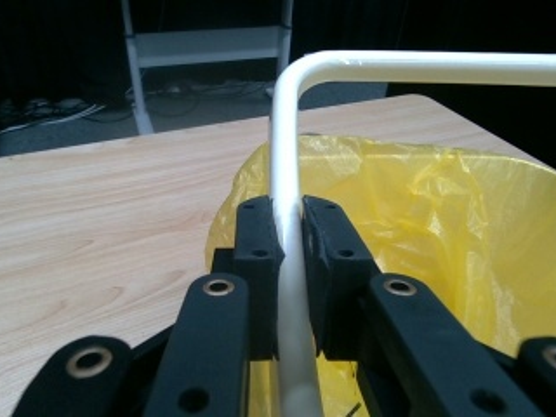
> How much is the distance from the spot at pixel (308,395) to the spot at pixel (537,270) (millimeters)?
160 mm
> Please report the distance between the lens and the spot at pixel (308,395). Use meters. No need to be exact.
0.08 m
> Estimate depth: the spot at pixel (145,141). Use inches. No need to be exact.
18 in
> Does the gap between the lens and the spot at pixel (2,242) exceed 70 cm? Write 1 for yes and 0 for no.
0
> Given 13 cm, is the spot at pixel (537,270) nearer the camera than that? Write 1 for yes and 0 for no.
0
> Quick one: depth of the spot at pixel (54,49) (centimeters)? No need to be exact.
165 cm
